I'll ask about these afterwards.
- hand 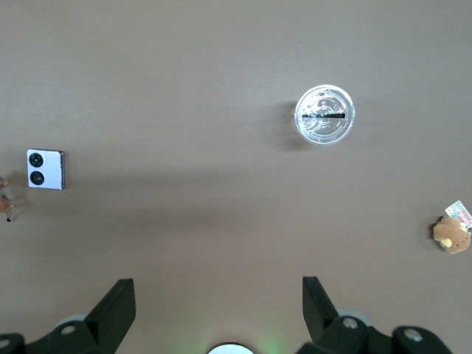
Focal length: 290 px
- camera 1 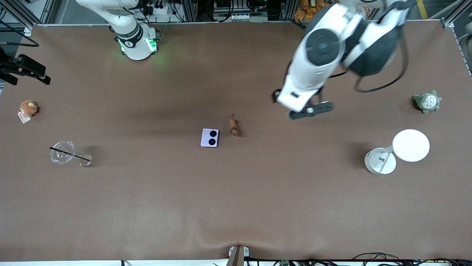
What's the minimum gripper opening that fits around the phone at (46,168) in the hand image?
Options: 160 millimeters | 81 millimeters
81 millimeters
